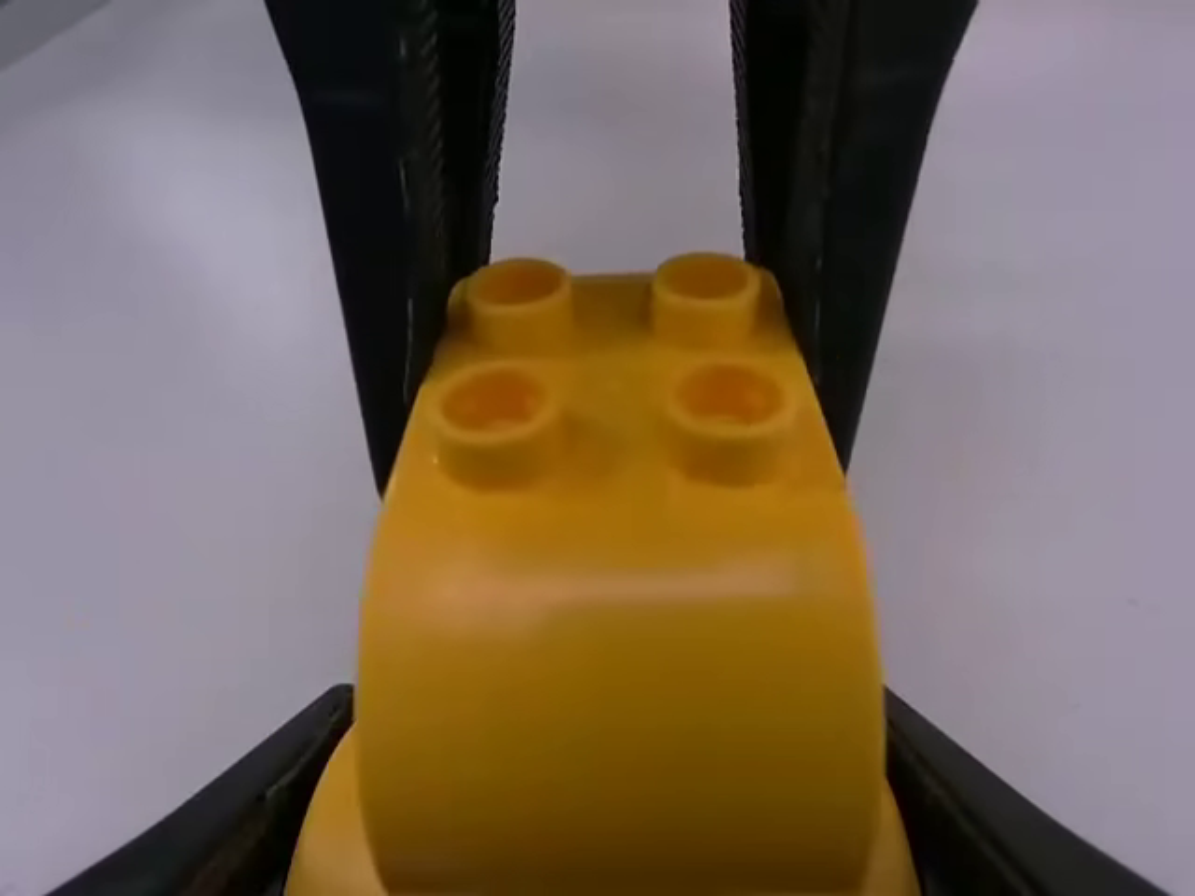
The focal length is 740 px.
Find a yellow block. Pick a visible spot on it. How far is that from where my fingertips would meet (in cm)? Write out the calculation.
Where the fingertips would meet: at (605, 725), depth ≈ 9.5 cm
Yellow block: at (620, 676), depth ≈ 4.8 cm
Forward = object depth − fingertip depth = 4.8 − 9.5 = -4.7 cm
Right of the fingertips ≈ 0.1 cm
Down from the fingertips ≈ -2.0 cm
Total distance = √(forward² + right² + down²) = √((-4.7)² + 0.1² + (-2.0)²) = 5.1 cm
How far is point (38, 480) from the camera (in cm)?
13.8
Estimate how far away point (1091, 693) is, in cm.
10.6
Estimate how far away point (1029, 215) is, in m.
0.19
